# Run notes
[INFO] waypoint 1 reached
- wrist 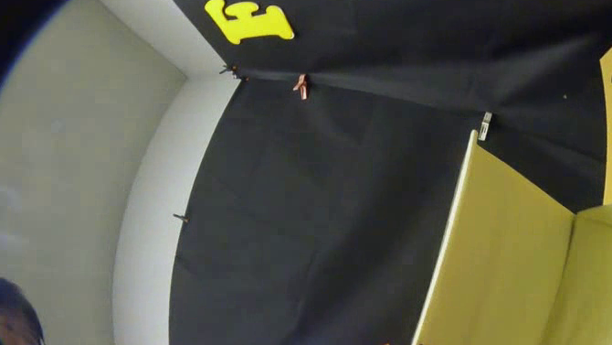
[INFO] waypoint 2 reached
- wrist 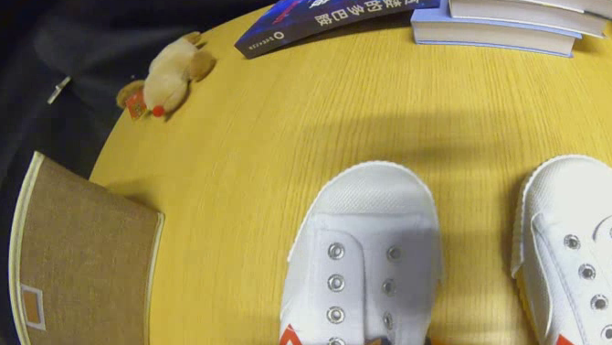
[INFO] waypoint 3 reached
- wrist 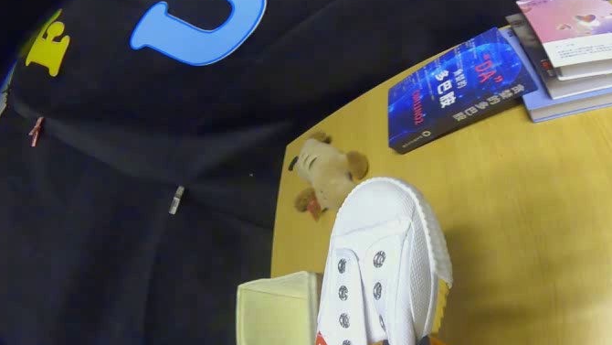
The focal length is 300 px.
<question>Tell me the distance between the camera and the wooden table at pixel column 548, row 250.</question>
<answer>24.1 centimetres.</answer>
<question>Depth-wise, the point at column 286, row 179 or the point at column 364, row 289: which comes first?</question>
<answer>The point at column 364, row 289.</answer>
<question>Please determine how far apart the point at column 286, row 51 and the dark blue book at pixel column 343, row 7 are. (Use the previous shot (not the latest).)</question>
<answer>10.6 centimetres.</answer>
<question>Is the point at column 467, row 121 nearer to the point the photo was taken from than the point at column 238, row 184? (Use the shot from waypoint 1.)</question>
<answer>Yes.</answer>
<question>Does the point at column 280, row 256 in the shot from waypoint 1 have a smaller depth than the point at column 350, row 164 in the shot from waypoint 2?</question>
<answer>No.</answer>
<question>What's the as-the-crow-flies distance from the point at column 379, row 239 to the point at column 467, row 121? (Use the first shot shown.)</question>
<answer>57.8 centimetres.</answer>
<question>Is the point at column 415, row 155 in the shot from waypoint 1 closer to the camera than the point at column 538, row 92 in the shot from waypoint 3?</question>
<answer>No.</answer>
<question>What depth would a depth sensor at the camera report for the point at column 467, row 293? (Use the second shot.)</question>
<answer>13.9 centimetres.</answer>
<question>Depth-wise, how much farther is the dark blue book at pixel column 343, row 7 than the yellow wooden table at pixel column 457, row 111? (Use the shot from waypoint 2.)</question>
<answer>8.4 centimetres.</answer>
